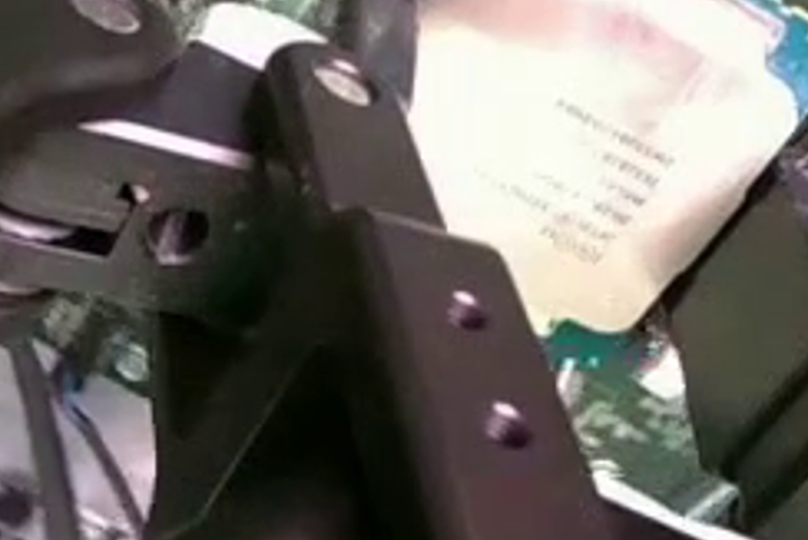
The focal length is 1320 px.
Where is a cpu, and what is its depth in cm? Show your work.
Location: (624, 127)
Edge pixels: (421, 1), (732, 209)
Size in pixels = √((732 - 421)² + (209 - 1)²) = 374 px
Physical size ≈ 4.2 cm
Distance = focal length × physical size / size in pixels = 1320 × 4.2 / 374 = 14.8 cm
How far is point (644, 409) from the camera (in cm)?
27.4
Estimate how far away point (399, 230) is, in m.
0.090
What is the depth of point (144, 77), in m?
0.101
